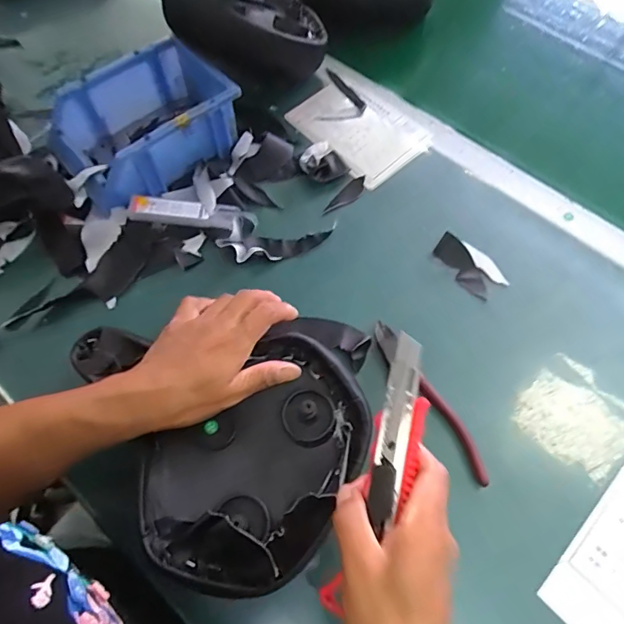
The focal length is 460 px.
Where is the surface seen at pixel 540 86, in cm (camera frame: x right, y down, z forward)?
(31.5, -31.1, 62.8)

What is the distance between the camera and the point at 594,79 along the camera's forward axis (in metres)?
0.603

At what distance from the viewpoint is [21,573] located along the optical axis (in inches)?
8.30

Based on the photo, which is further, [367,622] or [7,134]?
[7,134]

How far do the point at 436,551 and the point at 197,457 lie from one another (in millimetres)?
184

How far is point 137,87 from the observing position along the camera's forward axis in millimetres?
519

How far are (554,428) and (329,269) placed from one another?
0.828 feet

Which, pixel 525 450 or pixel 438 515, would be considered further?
pixel 525 450

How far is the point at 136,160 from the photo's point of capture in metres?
0.447

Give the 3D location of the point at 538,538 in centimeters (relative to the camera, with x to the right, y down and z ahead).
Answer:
(18.6, 18.6, 37.4)

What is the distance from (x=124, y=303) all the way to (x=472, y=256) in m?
0.355

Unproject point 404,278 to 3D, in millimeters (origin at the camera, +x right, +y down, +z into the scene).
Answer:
(94, -34, 464)

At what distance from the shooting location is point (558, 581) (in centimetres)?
34.9

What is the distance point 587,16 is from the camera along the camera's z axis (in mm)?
674

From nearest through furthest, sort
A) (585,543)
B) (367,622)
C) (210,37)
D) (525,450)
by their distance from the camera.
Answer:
(367,622) < (585,543) < (525,450) < (210,37)

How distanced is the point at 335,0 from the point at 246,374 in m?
0.560

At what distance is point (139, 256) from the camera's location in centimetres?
45.8

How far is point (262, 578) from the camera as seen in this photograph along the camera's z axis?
0.978ft

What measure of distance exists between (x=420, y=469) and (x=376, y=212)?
0.977 ft

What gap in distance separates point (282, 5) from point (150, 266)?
0.414m

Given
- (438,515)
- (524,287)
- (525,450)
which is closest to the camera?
(438,515)

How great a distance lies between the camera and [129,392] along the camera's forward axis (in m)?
0.308

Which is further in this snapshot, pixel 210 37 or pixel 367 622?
pixel 210 37
